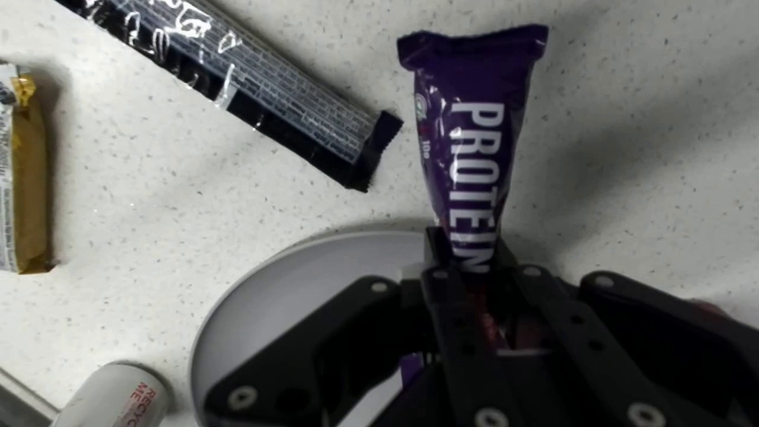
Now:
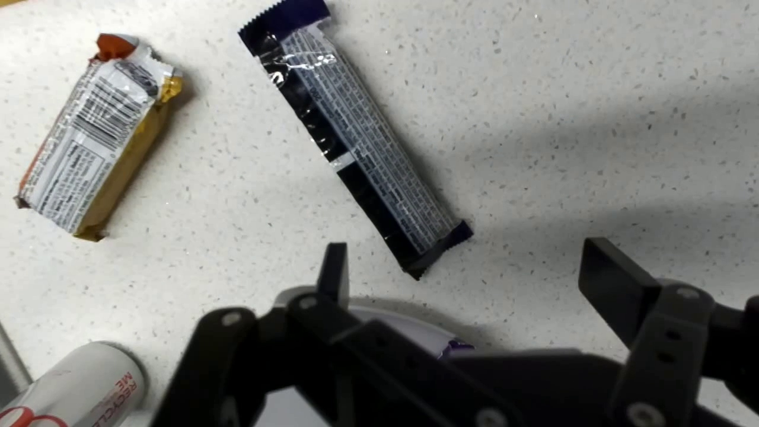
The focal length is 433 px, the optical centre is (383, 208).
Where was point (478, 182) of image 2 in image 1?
[383, 63]
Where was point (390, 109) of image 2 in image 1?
[255, 20]
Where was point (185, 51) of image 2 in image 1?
[26, 45]
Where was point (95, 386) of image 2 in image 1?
[109, 404]
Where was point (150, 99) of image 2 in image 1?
[8, 108]
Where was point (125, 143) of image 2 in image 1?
[9, 162]
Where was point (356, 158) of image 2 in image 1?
[236, 85]
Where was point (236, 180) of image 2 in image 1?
[145, 161]
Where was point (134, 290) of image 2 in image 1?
[111, 305]
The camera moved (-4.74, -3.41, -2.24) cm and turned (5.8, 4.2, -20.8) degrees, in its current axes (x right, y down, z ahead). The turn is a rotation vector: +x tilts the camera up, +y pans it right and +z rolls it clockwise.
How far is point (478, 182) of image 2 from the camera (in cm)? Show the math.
In image 1: (383, 63)
Lens distortion: small
Without the rotation = (383, 63) rotated by (-5.8, -4.2, 20.8) degrees = (395, 113)
Parallax in x = 395 - 478 = -83 px
Pixels from centre = 395 - 383 = 12 px
Depth = (focal length * move right - pixels from centre * move ahead) / parallax = (433 * (-4.74) - 12 * (-2.24)) / (-83) = (-2052.42 - (-26.88)) / (-83) = -2025.54 / (-83) = 24.4 cm
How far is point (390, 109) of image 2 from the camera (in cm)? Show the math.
In image 1: (255, 20)
Lens distortion: small
Without the rotation = (255, 20) rotated by (-5.8, -4.2, 20.8) degrees = (293, 29)
Parallax in x = 293 - 390 = -97 px
Pixels from centre = 293 - 383 = -90 px
Depth = (focal length * move right - pixels from centre * move ahead) / parallax = (433 * (-4.74) - (-90) * (-2.24)) / (-97) = (-2052.42 - 201.6) / (-97) = -2254.02 / (-97) = 23.2 cm
